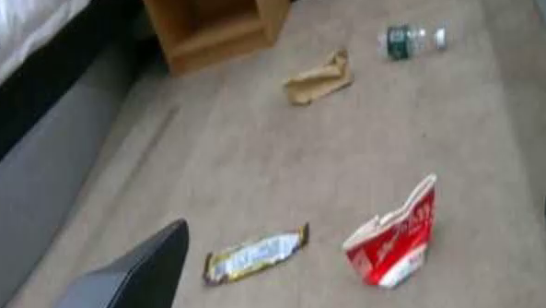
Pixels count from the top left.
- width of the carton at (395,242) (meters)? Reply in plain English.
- The width across the carton at (395,242) works out to 0.085 m.
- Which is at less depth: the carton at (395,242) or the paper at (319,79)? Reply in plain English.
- The carton at (395,242) and the paper at (319,79) differ in depth, and the closer of them is the carton.
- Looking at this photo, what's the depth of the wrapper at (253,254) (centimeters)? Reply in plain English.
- The wrapper at (253,254) is at a depth of 84.2 cm.
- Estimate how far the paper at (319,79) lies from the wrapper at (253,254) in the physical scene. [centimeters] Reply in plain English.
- In the real scene, the wrapper at (253,254) and the paper at (319,79) are separated by 46.0 cm, point to point.
